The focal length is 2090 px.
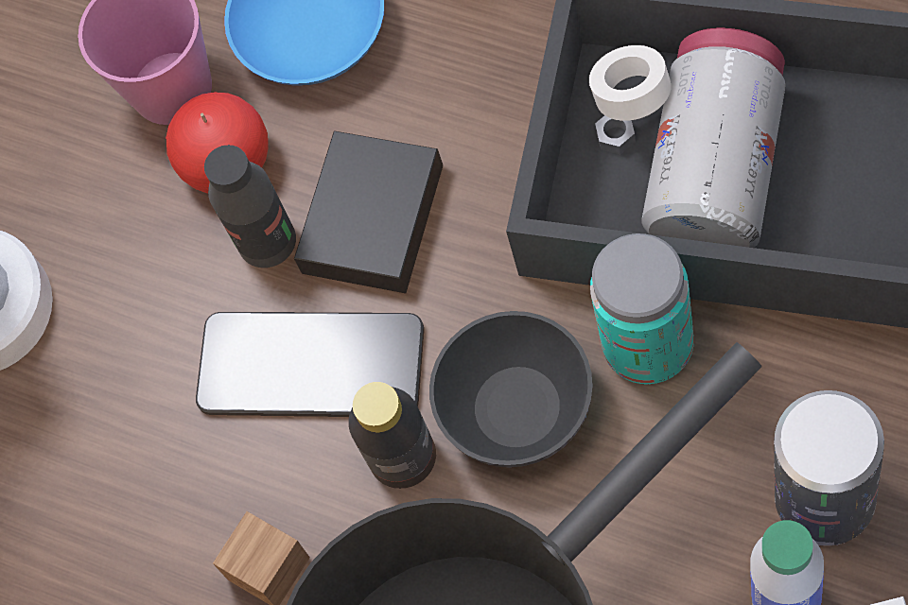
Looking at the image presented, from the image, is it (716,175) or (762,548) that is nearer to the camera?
(762,548)

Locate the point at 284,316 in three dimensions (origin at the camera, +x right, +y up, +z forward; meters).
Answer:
(-0.120, -0.010, 1.480)

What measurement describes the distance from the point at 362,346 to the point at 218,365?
0.338 feet

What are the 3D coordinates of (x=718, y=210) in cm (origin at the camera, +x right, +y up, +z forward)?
(17.5, 6.1, 138.5)

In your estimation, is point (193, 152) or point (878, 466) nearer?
point (878, 466)

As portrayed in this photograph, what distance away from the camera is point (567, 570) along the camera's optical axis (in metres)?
1.283

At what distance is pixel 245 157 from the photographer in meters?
1.403

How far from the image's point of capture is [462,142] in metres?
1.523

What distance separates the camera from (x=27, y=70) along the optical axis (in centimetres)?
160.1

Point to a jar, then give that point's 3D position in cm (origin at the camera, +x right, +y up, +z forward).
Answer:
(716, 139), at (17.6, 10.9, 140.2)

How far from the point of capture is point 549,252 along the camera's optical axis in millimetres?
1426

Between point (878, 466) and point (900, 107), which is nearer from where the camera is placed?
point (878, 466)

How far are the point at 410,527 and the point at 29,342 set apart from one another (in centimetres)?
34.0

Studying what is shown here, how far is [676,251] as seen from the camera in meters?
1.383

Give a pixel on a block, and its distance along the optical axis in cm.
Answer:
(261, 560), 137.7 cm

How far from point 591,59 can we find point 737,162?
18.1 cm

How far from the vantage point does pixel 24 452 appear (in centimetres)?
147.7

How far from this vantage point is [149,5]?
1.536m

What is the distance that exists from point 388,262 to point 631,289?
8.27 inches
